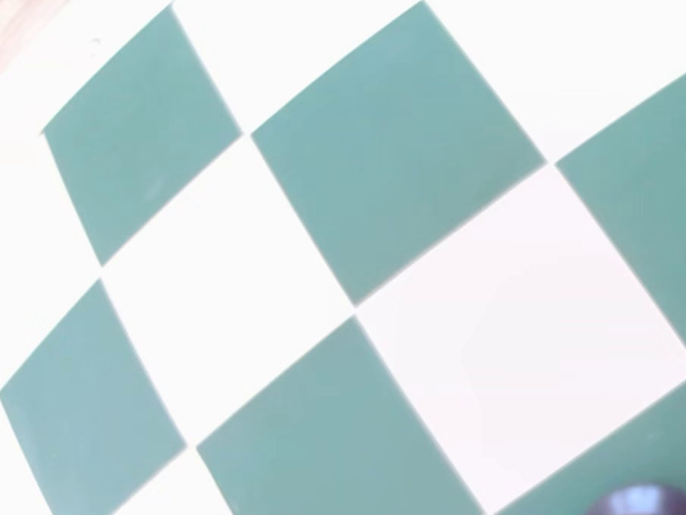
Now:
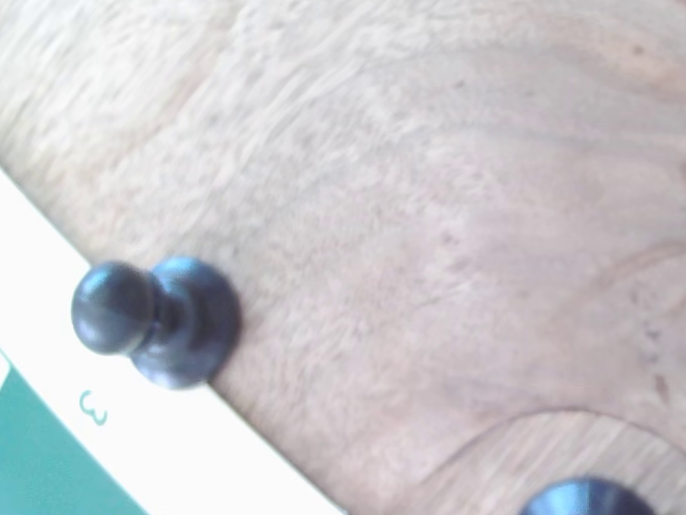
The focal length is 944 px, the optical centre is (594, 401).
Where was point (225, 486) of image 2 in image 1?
out of view
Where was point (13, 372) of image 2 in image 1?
out of view
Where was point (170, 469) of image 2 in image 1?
out of view
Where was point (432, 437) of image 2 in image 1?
out of view
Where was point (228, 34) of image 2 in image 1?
out of view
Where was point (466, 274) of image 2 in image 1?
out of view
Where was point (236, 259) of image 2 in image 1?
out of view
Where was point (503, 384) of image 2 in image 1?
out of view
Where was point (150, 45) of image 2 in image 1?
out of view
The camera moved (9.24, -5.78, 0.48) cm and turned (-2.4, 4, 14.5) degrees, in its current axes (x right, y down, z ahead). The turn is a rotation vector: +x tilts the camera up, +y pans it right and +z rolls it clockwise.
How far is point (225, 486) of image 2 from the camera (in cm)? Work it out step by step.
In image 1: out of view, so can't triangulate
Estimated depth ≈ 12.4 cm
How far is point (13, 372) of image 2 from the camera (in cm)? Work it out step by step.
In image 1: out of view, so can't triangulate
Estimated depth ≈ 12.4 cm
